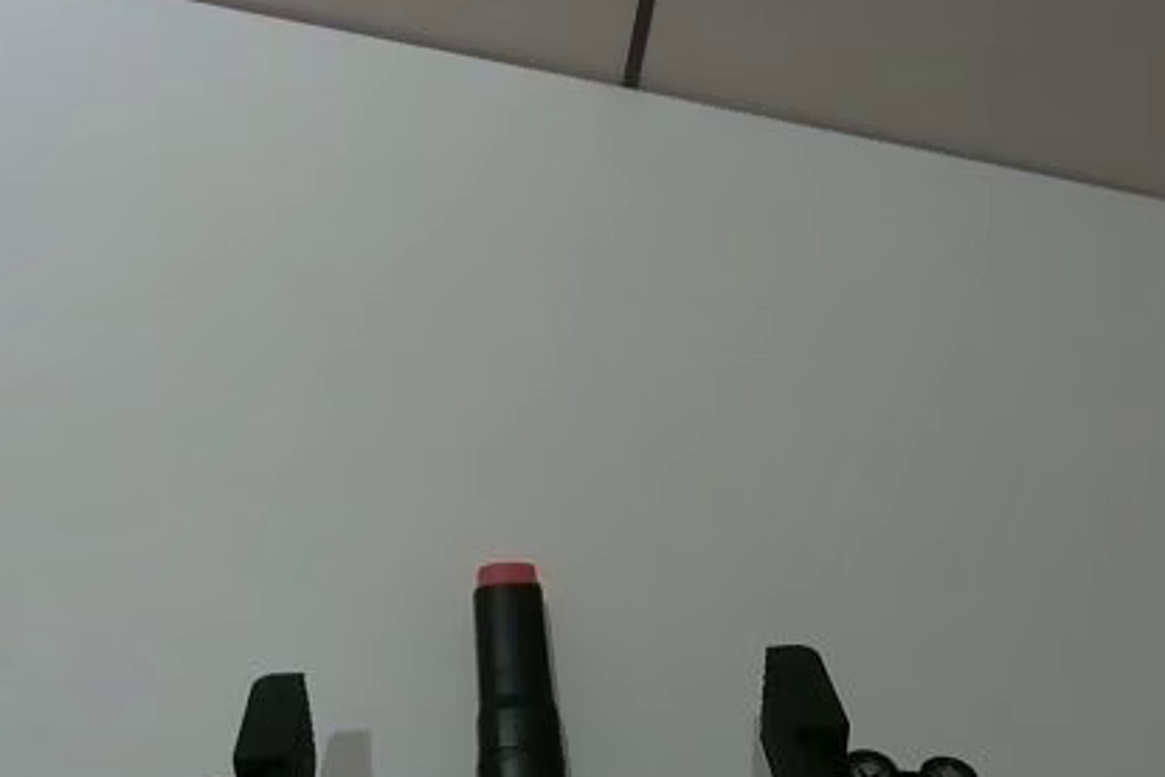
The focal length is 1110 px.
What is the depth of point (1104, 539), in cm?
25.6
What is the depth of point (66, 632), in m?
0.235
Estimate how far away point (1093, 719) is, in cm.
23.2
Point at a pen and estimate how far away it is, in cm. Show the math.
Pixel: (513, 736)
Opposite edges: (479, 748), (560, 741)
Apparent span = √((560 - 479)² + (748 - 741)²) = 81 px
Real span ≈ 1.5 cm
Depth = focal length · real span / apparent span = 1110 · 1.5 / 81 = 20.6 cm
